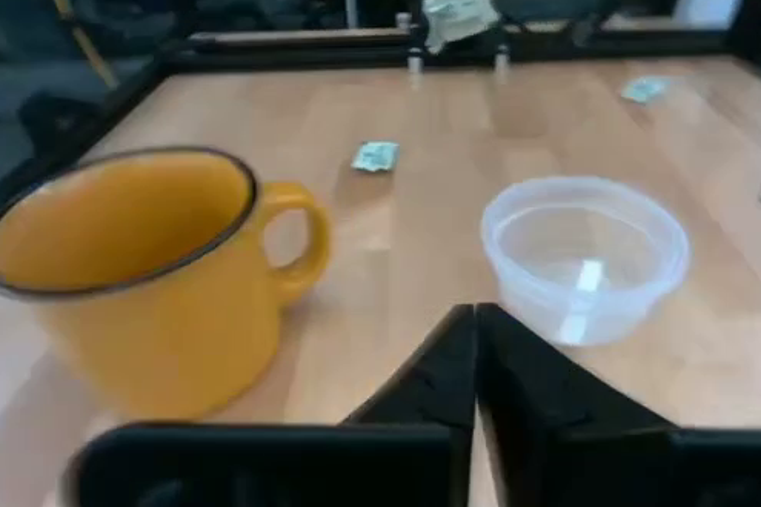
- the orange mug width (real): 134 mm
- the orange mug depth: 262 mm
